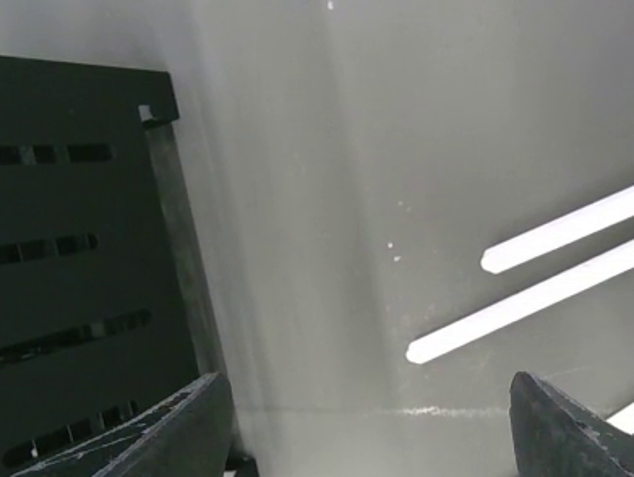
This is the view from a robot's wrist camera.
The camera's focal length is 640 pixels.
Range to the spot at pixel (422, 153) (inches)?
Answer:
8.2 in
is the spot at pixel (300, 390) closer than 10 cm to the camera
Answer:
nope
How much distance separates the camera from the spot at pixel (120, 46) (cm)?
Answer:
29.2 cm
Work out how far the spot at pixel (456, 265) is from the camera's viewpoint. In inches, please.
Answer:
8.1 in
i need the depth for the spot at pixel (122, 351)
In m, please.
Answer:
0.237 m
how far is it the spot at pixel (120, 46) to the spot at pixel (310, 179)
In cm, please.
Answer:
11.4 cm
